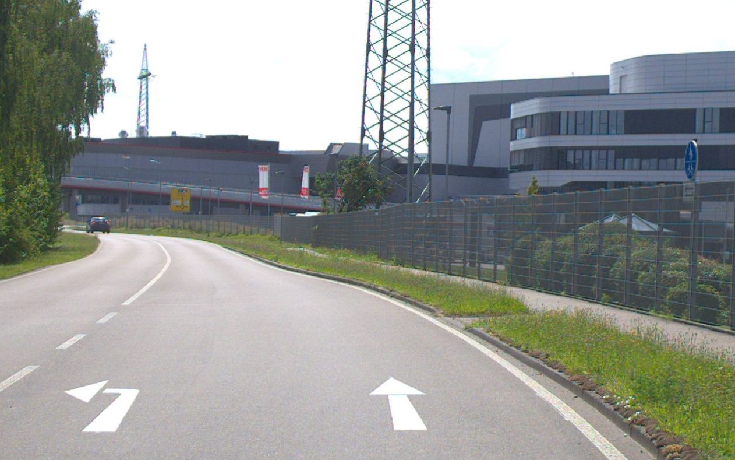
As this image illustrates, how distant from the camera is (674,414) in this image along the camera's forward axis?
14027 mm

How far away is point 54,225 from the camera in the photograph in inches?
2798

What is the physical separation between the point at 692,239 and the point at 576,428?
55.2 feet

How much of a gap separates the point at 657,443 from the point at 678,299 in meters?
18.9

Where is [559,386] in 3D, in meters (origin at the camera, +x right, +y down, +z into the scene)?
(1.77, 1.43, 18.30)

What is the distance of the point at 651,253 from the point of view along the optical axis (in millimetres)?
34284

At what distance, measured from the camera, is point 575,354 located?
20.1m

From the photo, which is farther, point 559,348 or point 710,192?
point 710,192

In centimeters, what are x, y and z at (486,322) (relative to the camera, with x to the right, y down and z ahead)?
(168, 129, 2801)

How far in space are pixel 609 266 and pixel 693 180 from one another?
7.07 meters

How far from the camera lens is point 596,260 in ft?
129

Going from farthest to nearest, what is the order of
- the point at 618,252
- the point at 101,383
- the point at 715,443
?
the point at 618,252 → the point at 101,383 → the point at 715,443

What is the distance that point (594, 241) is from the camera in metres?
39.5

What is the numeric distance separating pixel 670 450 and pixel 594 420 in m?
2.41

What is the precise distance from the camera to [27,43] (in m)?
57.4

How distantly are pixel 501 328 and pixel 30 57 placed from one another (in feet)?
117

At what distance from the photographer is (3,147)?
61725mm

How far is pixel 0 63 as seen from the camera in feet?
188

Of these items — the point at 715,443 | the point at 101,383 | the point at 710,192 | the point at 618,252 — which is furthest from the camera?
the point at 618,252

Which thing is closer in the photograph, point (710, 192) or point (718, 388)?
point (718, 388)

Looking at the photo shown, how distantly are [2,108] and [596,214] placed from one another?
82.5ft

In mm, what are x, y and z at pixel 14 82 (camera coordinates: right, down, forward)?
(-10082, -4176, 57266)

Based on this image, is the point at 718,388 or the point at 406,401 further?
the point at 406,401
